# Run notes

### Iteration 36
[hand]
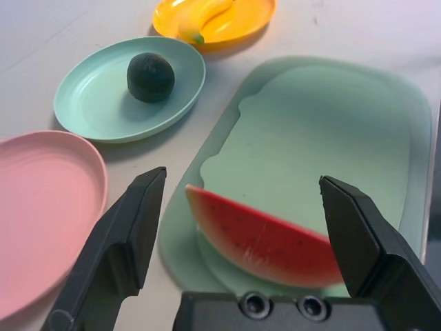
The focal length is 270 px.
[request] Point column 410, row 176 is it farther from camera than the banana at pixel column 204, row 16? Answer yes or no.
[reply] No.
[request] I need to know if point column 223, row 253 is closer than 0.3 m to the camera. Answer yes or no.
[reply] Yes.
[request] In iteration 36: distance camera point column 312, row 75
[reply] About 0.331 m.
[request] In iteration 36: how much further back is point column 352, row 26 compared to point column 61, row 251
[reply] About 0.149 m.

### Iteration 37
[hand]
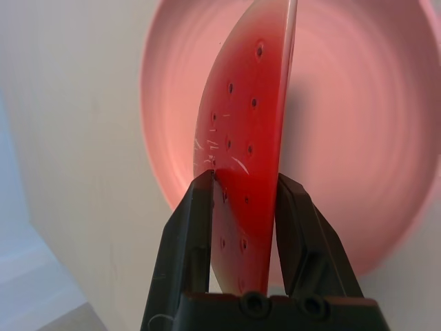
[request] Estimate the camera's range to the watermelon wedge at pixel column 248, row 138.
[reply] About 0.103 m.
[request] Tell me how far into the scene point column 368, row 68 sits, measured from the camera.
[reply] About 0.126 m.
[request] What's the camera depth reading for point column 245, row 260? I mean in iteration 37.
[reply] About 0.112 m.
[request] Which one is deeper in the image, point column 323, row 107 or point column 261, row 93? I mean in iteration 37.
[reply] Point column 323, row 107.
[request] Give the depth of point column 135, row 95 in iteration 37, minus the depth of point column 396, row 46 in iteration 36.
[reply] -0.098 m.
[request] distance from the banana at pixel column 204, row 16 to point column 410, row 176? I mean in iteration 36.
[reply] About 0.372 m.
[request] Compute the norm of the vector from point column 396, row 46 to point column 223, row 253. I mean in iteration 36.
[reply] About 0.343 m.
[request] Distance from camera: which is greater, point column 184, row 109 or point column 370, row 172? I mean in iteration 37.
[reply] Point column 184, row 109.
